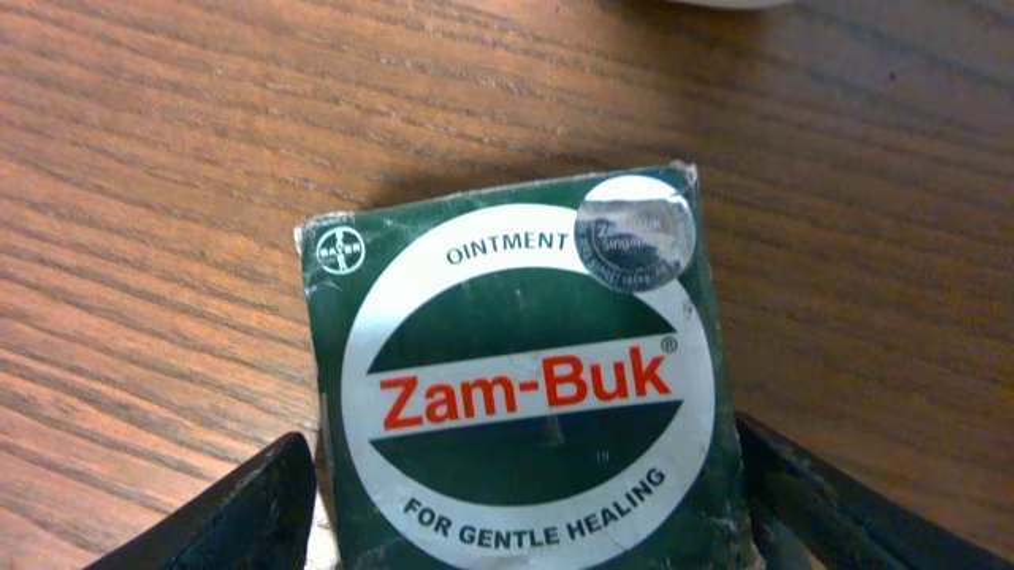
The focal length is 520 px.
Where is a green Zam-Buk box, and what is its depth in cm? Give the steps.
Location: (533, 445)
Edge pixels: (323, 417), (721, 364)
Apparent size = √((721 - 323)² + (417 - 364)²) = 402 px
Actual size ≈ 5.8 cm
Distance = focal length × actual size / apparent size = 520 × 5.8 / 402 = 7.5 cm
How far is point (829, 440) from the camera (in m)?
0.097
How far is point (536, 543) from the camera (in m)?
0.071
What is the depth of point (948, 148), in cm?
9.9
